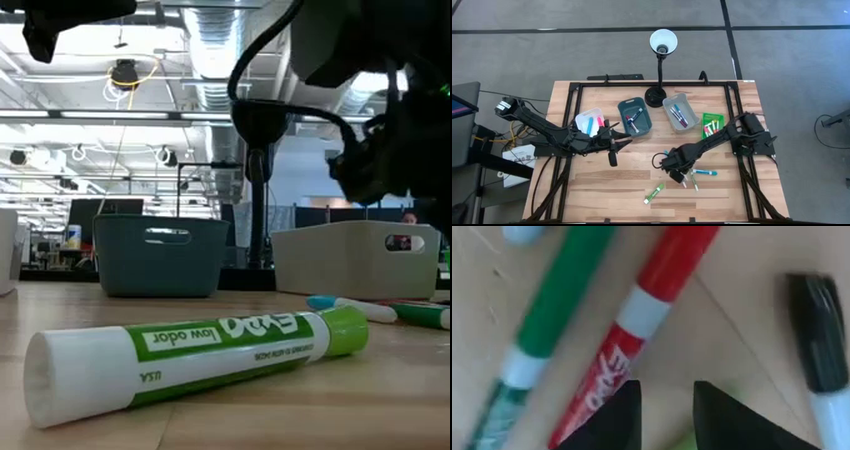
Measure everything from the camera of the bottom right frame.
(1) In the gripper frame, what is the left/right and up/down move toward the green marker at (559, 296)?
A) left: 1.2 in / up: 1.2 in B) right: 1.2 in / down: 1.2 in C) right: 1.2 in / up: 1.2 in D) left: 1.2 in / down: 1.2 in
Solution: A) left: 1.2 in / up: 1.2 in
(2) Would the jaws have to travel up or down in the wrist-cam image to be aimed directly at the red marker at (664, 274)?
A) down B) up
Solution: B) up
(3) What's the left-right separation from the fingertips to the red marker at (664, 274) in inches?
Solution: left: 0.1 in
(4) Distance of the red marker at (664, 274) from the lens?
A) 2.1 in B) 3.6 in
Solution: B) 3.6 in
